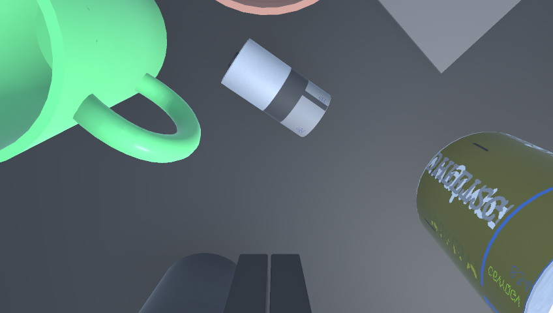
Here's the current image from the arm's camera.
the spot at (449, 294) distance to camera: 25.8 cm.
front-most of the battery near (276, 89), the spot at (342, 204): The battery near (276, 89).
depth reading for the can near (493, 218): 16.1 cm.
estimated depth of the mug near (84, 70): 11.3 cm.
